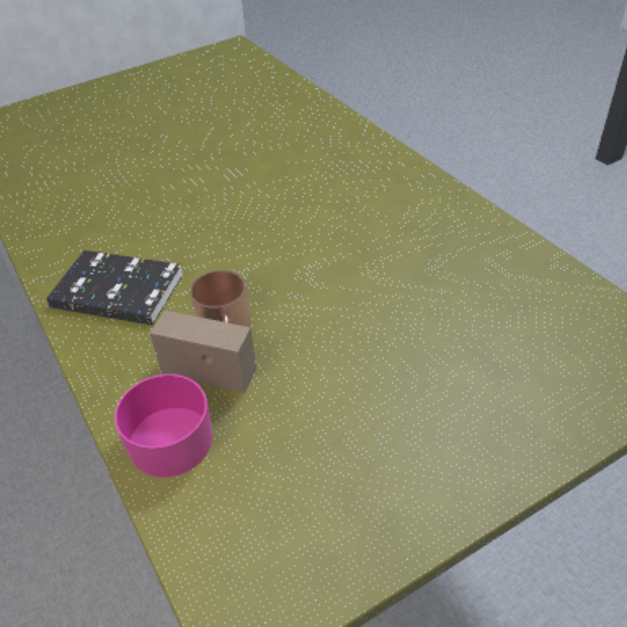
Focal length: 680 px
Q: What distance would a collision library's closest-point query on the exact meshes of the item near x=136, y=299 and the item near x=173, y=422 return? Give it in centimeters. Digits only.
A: 18.4
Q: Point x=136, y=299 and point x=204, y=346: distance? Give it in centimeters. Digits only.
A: 24.1
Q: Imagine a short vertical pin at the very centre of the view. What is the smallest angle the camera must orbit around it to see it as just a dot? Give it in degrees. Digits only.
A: 46
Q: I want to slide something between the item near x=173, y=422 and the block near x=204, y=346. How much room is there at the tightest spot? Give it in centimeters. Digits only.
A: 4.9
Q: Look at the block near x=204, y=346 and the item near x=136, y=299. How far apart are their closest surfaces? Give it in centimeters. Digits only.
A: 7.8
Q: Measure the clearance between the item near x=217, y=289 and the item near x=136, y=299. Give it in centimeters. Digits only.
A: 7.3
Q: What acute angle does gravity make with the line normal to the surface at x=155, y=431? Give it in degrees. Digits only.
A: 0
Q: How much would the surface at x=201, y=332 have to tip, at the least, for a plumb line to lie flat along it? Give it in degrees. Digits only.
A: 90
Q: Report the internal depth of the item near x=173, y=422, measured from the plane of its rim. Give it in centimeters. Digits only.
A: 7.1
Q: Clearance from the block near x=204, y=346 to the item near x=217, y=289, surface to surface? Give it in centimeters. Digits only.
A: 1.1
